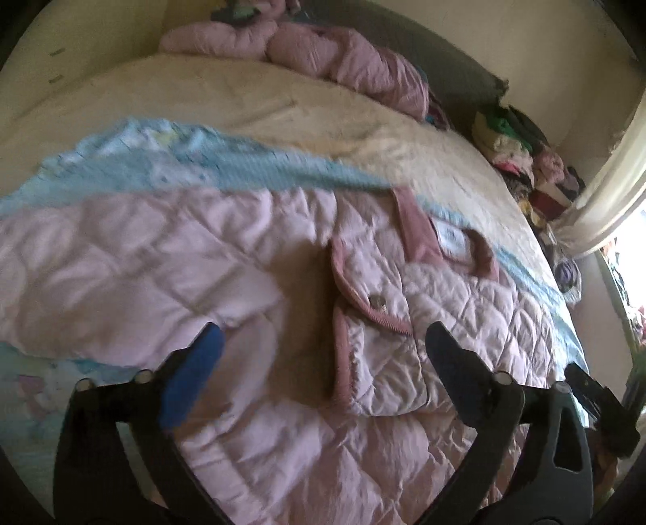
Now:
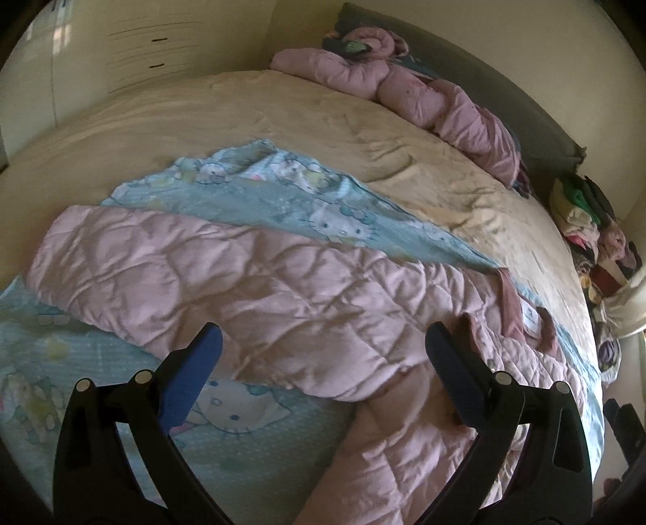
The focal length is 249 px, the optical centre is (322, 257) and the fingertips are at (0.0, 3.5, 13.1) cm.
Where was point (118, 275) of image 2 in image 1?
out of view
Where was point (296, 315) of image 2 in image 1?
[96, 276]
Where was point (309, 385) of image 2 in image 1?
[95, 348]
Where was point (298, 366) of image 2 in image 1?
[87, 329]
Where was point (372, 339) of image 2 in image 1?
[174, 288]
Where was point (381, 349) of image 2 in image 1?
[185, 299]
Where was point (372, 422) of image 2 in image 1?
[201, 401]
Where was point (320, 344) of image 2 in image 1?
[110, 301]
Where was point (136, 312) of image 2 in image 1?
out of view
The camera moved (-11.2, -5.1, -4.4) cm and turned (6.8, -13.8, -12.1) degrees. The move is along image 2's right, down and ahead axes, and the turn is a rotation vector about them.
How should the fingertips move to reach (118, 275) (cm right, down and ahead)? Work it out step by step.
Same point in image 1: out of view, so can't triangulate
Depth ≈ 16.9 cm
Right of the camera ≈ -18.5 cm
Down from the camera ≈ 1.6 cm
Offset = (right, down, depth) - fingertips = (-18.5, 1.6, 16.9) - (0.0, 3.5, 13.1) = (-18.5, -1.9, 3.8) cm
Between the fingers? no
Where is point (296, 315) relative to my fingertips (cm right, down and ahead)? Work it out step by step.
Same point in image 1: (96, 276)
Lens distortion: too large to triangulate
Depth ≈ 20.6 cm
Right of the camera = (x - centre x) · depth / focal length = (296 - 322) · 20.6 / 249 = -2.2 cm
Down from the camera = (y - centre y) · depth / focal length = (315 - 257) · 20.6 / 249 = 4.8 cm
Offset = (right, down, depth) - fingertips = (-2.2, 4.8, 20.6) - (0.0, 3.5, 13.1) = (-2.2, 1.3, 7.5) cm
Between the fingers? no
